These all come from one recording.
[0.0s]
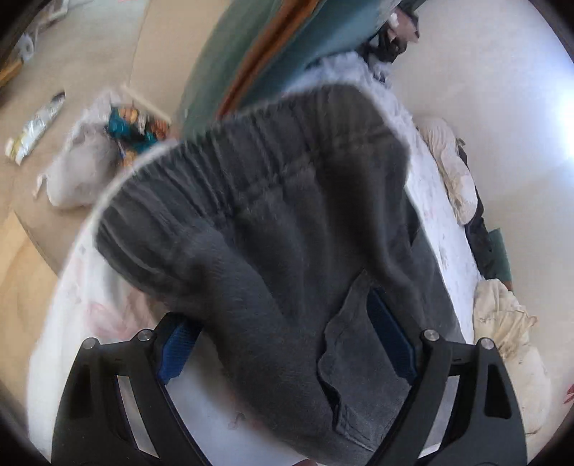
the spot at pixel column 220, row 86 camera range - 14.1 cm
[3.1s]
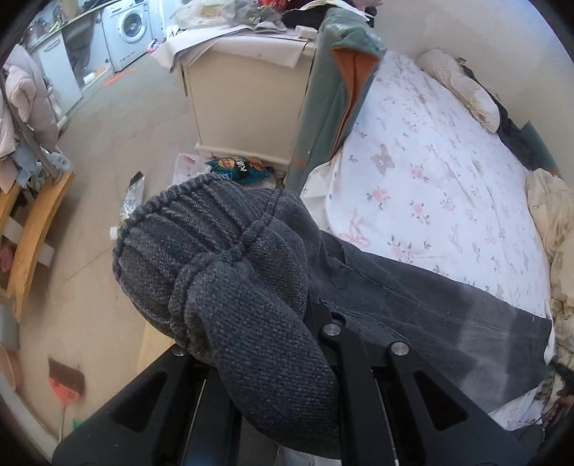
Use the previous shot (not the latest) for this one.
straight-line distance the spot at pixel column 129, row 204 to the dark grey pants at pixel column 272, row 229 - 7.5 cm
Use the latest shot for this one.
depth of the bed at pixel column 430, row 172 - 39.8 cm
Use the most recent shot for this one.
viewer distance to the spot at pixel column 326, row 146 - 36.4 cm
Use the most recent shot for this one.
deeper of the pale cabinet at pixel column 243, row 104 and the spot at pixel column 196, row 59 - the pale cabinet at pixel column 243, row 104
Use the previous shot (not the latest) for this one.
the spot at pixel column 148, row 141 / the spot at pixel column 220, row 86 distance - 37.5 cm
